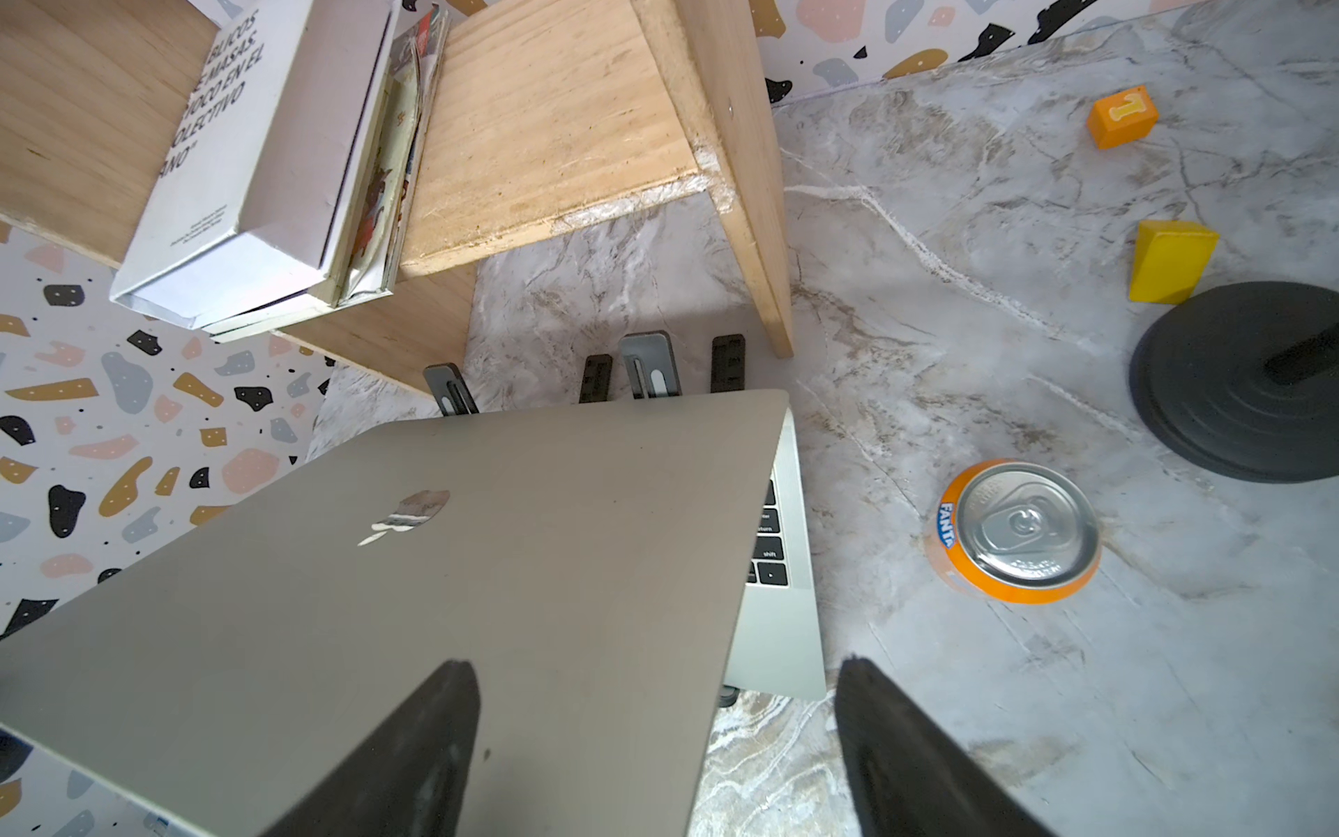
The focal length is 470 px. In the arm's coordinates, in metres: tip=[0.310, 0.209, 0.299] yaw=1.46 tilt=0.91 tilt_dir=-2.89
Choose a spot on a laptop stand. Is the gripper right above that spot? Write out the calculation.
Laptop stand: at (649, 363)
Spot straight below the gripper: (699, 671)
Gap right in the picture ≈ -0.060 m
Gap up in the picture ≈ 0.132 m
Picture right, in the arm's axes = (cos(yaw), sin(yaw)) = (cos(1.46), sin(1.46)) = (0.111, 0.994)
Picture up, in the arm's axes = (-sin(yaw), cos(yaw)) = (-0.994, 0.111)
Move = gap right × picture right + gap up × picture up = -0.060 × (0.111, 0.994) + 0.132 × (-0.994, 0.111) = (-0.138, -0.045) m
Goal = tip + move = (0.310, 0.209) + (-0.138, -0.045) = (0.172, 0.164) m
Distance to move = √((-0.138)² + (-0.045)²) = 0.145 m
Lined up (within 0.02 m)? 0.145 ≥ 0.02, so no
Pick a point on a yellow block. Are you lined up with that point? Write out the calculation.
Yellow block: at (1170, 260)
Spot straight below the gripper: (699, 671)
Gap right in the picture ≈ 0.238 m
Gap up in the picture ≈ 0.209 m
Picture right, in the arm's axes = (cos(yaw), sin(yaw)) = (cos(1.46), sin(1.46)) = (0.111, 0.994)
Picture up, in the arm's axes = (-sin(yaw), cos(yaw)) = (-0.994, 0.111)
Move = gap right × picture right + gap up × picture up = 0.238 × (0.111, 0.994) + 0.209 × (-0.994, 0.111) = (-0.181, 0.260) m
Goal = tip + move = (0.310, 0.209) + (-0.181, 0.260) = (0.129, 0.469) m
Distance to move = √((-0.181)² + 0.260²) = 0.317 m
Lined up (within 0.02 m)? 0.317 ≥ 0.02, so no
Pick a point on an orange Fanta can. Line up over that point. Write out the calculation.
Orange Fanta can: at (1015, 532)
Spot straight below the gripper: (699, 671)
Gap right in the picture ≈ 0.102 m
Gap up in the picture ≈ 0.045 m
Picture right, in the arm's axes = (cos(yaw), sin(yaw)) = (cos(1.46), sin(1.46)) = (0.111, 0.994)
Picture up, in the arm's axes = (-sin(yaw), cos(yaw)) = (-0.994, 0.111)
Move = gap right × picture right + gap up × picture up = 0.102 × (0.111, 0.994) + 0.045 × (-0.994, 0.111) = (-0.033, 0.106) m
Goal = tip + move = (0.310, 0.209) + (-0.033, 0.106) = (0.277, 0.315) m
Distance to move = √((-0.033)² + 0.106²) = 0.111 m
Already lined up (within 0.02 m)? 0.111 ≥ 0.02, so no
